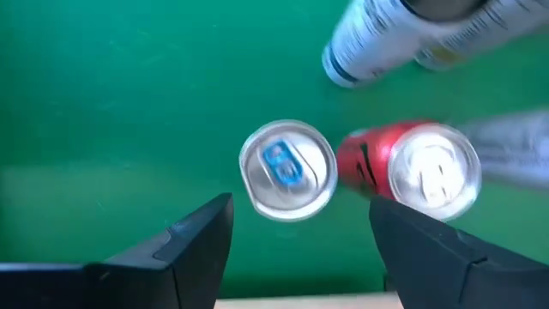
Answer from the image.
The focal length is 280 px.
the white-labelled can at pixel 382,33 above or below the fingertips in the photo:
above
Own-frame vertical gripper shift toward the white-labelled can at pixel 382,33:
up
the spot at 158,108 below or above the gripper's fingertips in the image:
above
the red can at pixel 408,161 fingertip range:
3 in
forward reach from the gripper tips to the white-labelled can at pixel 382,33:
3 in
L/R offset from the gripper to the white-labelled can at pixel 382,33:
2 in to the right
